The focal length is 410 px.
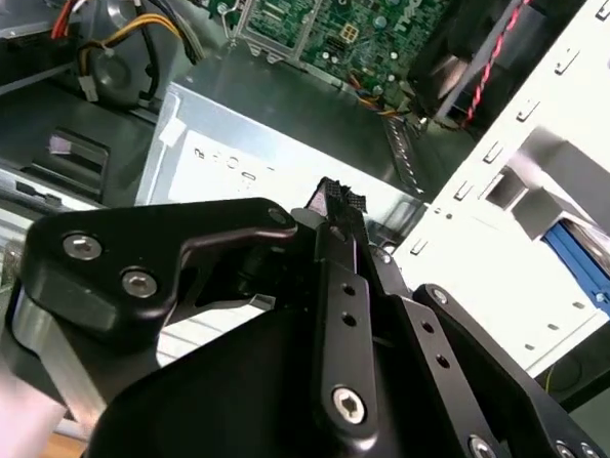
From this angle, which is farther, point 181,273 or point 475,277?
point 475,277

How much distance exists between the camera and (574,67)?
0.16 metres

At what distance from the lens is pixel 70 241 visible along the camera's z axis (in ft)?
0.24

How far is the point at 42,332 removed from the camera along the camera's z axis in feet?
0.24

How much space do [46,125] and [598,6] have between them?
0.32 m

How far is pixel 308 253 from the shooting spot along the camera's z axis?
4.59 inches

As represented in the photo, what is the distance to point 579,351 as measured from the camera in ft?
5.27

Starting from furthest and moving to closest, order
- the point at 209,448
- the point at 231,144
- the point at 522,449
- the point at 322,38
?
the point at 322,38 → the point at 231,144 → the point at 522,449 → the point at 209,448

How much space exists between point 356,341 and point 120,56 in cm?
33.5

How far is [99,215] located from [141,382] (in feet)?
0.12

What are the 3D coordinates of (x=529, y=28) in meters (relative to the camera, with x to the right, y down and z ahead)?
(0.092, -0.083, 0.164)

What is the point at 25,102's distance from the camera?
0.948 ft

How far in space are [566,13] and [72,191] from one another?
0.803ft

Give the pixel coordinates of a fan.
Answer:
(465, 58)

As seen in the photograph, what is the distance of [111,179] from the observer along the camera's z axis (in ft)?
0.85

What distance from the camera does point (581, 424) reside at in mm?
1718

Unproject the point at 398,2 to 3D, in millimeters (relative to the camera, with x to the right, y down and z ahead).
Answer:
(65, -158, 280)

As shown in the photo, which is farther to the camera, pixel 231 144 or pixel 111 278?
pixel 231 144
